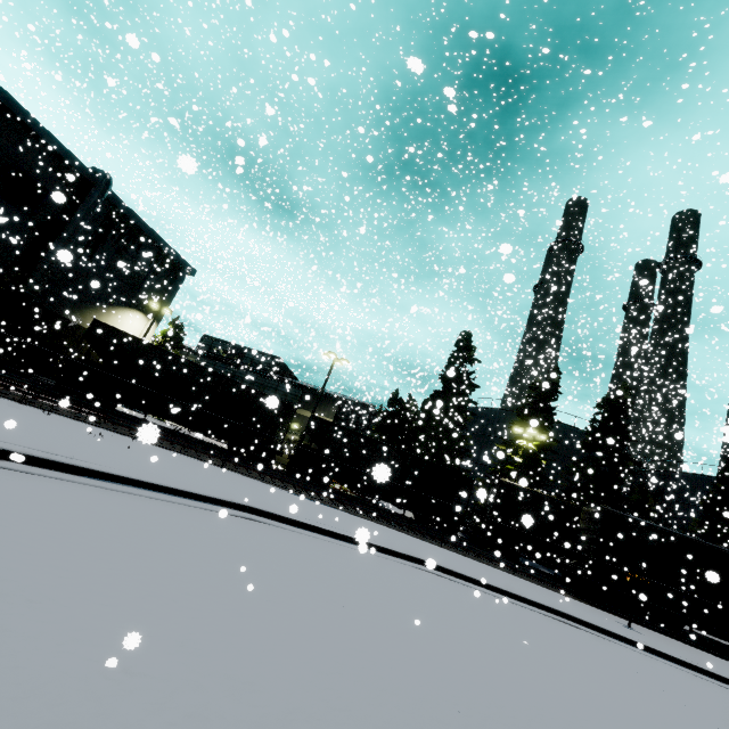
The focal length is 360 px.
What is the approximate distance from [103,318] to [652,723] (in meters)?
40.7

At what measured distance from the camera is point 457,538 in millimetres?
26516

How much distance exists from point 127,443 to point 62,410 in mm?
4694

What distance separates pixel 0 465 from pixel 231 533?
4.30 meters

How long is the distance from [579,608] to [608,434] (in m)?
21.3

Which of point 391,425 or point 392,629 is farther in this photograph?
point 391,425

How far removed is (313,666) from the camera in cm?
412

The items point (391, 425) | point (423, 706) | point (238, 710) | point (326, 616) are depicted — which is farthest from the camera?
point (391, 425)

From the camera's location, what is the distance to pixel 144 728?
2.57 metres

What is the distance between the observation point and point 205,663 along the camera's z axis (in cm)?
348

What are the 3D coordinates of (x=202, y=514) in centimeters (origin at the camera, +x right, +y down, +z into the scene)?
(-381, 352, 855)

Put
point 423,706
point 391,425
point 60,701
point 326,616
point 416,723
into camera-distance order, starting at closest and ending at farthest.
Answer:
point 60,701 < point 416,723 < point 423,706 < point 326,616 < point 391,425

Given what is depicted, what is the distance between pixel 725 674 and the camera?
40.8 ft

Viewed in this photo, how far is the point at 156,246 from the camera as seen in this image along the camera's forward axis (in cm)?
3594

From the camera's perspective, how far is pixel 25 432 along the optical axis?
8625 mm

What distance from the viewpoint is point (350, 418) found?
125ft

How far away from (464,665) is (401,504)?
19.2m

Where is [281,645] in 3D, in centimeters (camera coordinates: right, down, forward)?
(-97, 331, 430)

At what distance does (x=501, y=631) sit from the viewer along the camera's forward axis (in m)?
8.52

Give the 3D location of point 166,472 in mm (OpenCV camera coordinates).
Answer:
(-5621, 3062, 10367)

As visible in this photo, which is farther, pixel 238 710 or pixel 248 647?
pixel 248 647

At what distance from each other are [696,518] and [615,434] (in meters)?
11.6

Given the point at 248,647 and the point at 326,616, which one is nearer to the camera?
the point at 248,647
